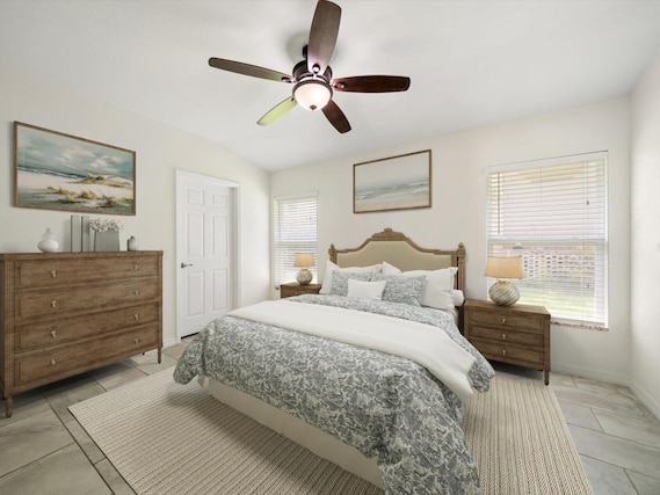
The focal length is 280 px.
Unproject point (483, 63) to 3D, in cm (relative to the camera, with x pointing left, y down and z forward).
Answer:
(-124, -149, 227)

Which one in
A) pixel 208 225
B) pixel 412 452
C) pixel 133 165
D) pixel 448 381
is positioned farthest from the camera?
pixel 208 225

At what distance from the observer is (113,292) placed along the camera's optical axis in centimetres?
267

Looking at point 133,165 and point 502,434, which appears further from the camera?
point 133,165

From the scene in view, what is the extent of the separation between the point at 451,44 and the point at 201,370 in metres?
3.16

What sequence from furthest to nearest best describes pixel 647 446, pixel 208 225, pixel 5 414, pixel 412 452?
1. pixel 208 225
2. pixel 5 414
3. pixel 647 446
4. pixel 412 452

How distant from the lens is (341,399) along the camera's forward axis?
146 centimetres

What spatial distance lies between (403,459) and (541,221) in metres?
2.77

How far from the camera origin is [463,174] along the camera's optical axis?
328 cm

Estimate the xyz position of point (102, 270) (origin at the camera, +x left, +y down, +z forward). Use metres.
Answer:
(2.12, 0.22, 2.61)

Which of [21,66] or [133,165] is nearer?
[21,66]

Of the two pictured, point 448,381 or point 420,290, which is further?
point 420,290

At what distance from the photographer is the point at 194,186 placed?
389cm

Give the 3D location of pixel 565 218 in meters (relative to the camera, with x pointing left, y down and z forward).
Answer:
(-2.35, -0.29, 2.79)

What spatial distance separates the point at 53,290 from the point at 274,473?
2291mm

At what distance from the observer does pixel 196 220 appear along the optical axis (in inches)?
156

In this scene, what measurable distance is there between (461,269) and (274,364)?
2.43m

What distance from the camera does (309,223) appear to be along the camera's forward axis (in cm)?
462

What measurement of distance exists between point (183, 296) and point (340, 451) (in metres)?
3.02

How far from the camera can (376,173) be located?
390cm

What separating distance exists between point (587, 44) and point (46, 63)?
14.1ft

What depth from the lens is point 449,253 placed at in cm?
333

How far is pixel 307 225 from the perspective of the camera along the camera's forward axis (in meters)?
4.63
